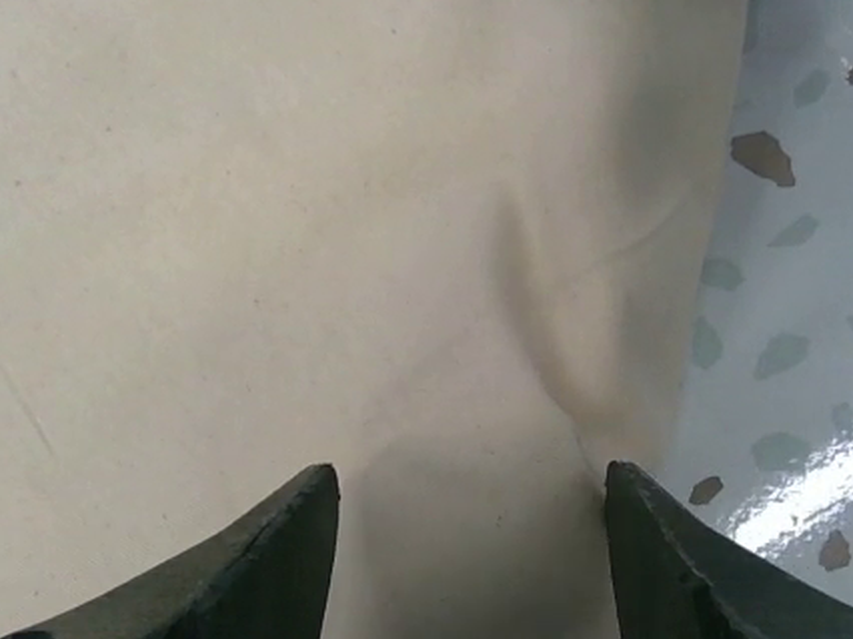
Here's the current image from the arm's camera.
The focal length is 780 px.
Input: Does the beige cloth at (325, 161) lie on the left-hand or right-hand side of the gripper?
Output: left
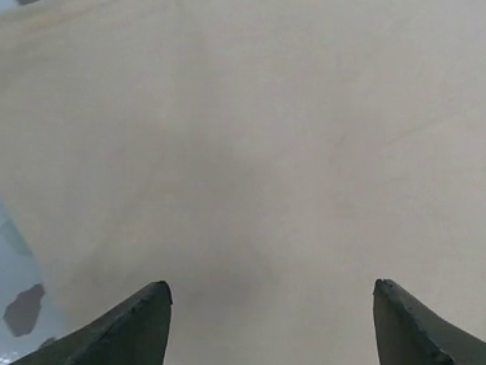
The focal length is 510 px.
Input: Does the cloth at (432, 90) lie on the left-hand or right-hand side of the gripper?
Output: right
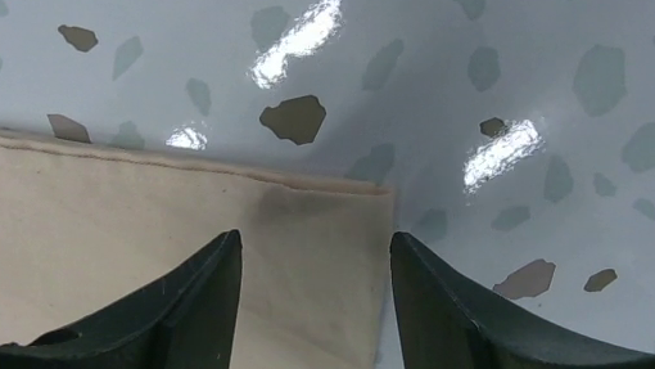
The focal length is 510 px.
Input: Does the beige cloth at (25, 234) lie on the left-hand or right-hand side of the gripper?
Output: left
